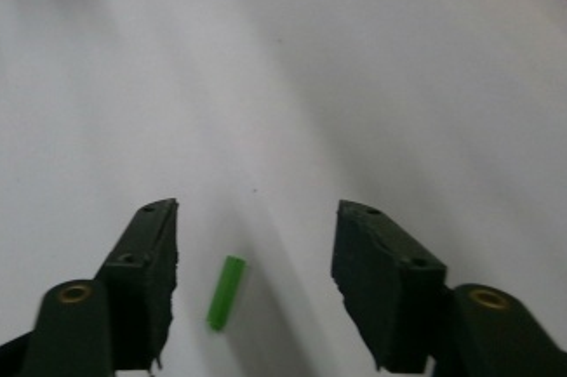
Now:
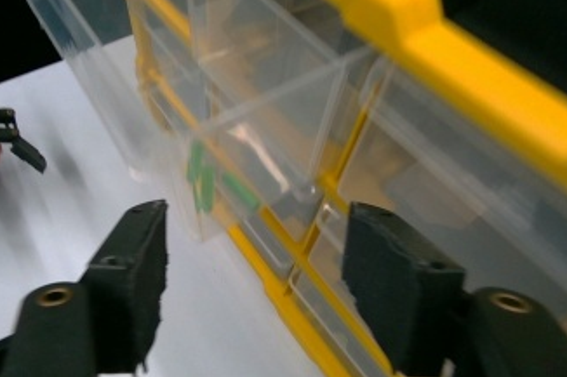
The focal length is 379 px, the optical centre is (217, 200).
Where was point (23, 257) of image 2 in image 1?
[73, 11]
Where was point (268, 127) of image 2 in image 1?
out of view
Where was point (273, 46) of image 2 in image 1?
out of view
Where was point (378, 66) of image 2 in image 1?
out of view
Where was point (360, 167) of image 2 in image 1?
out of view
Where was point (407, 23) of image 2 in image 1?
out of view
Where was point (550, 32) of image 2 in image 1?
out of view
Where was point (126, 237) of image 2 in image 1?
on the gripper
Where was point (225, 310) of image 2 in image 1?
out of view
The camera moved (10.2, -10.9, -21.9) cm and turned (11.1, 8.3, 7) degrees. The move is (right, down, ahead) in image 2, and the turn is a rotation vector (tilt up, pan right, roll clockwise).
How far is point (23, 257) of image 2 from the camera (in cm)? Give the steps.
In image 1: (73, 11)
Lens distortion: small
With the camera's turn undone = (73, 11) rotated by (-11.1, -8.3, -7) degrees = (1, 107)
Shift in y = 107 - 257 = -150 px
Pixels from centre = 107 - 200 = -93 px
Depth = (focal length · move down - pixels from centre · move ahead) / shift = (379 · (-10.9) - (-93) · (-21.9)) / (-150) = (-4131.1 - 2036.7) / (-150) = -6167.8 / (-150) = 41.1 cm
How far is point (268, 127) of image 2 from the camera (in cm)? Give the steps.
In image 1: out of view, so can't triangulate
Depth by eye ≈ 12.8 cm
